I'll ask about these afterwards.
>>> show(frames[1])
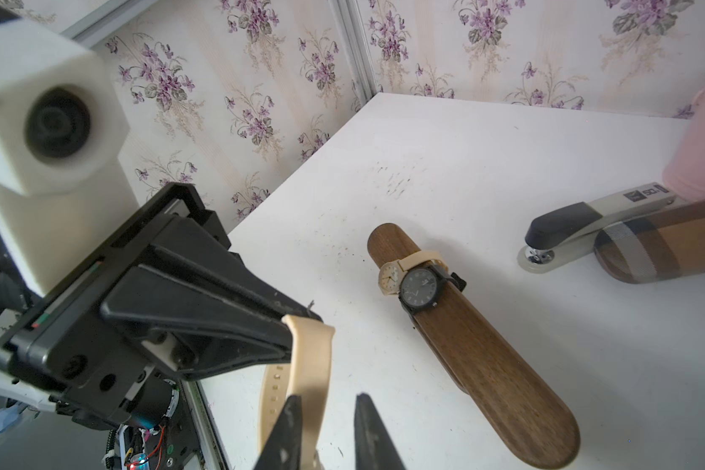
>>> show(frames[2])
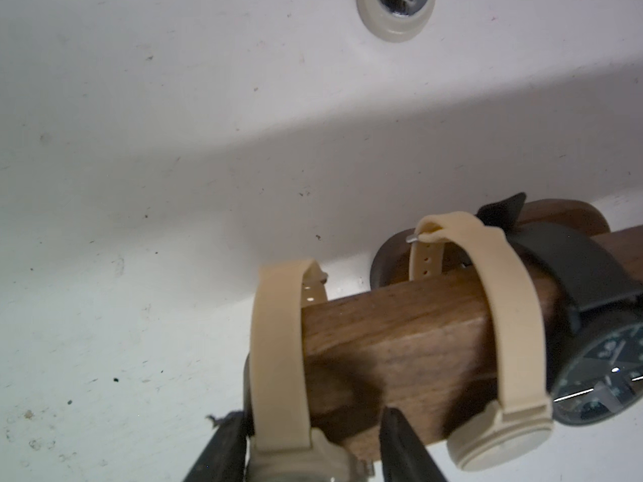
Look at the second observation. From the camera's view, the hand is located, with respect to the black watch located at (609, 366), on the left.
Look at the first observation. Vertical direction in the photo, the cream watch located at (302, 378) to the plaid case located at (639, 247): up.
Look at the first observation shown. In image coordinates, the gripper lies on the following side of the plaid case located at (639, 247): left.
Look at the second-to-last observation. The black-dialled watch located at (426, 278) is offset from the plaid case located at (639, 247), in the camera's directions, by 20.7 centimeters left, 2.9 centimeters down and 0.8 centimeters forward.
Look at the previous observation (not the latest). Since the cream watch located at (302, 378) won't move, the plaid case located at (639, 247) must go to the left in the image to meet it.
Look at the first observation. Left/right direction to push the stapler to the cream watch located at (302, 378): left.
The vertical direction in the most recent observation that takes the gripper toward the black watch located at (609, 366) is up.
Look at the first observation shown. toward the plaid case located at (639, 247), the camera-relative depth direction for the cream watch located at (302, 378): farther
